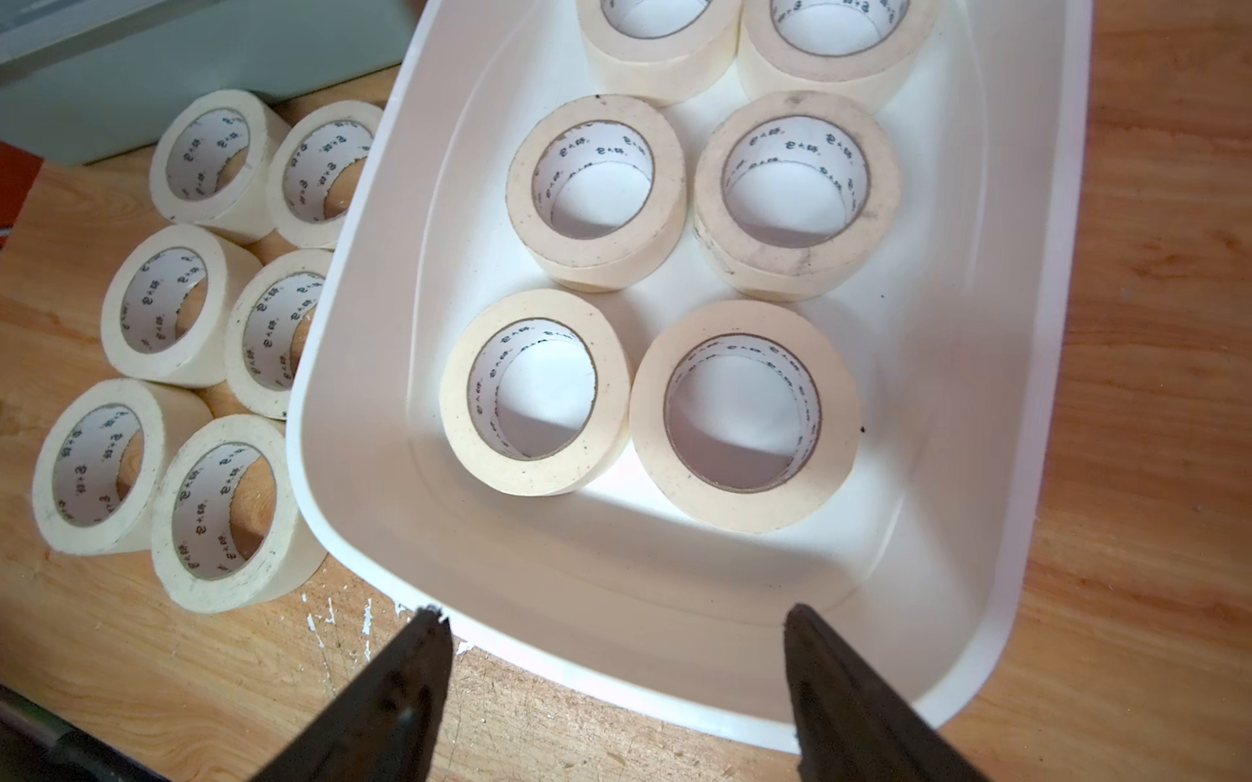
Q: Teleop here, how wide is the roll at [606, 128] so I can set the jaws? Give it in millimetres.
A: 99 millimetres.
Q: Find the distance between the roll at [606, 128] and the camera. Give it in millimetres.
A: 252 millimetres.
